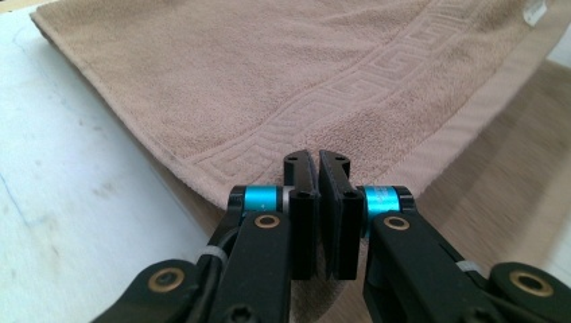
depth at the surface at <58, 194>: 175 mm.
the surface at <548, 154> depth (from camera): 222 mm.
depth at the surface at <536, 256>: 168 mm.
3D distance between the surface at <548, 154> and the surface at <58, 194>: 343 mm.
distance from camera to the surface at <129, 46>: 245 mm.
estimated depth of the surface at <197, 245>: 161 mm.
viewer distance to the surface at <354, 24>: 270 mm.
straight-line distance the surface at <354, 24> to the surface at <129, 46>: 200 mm.
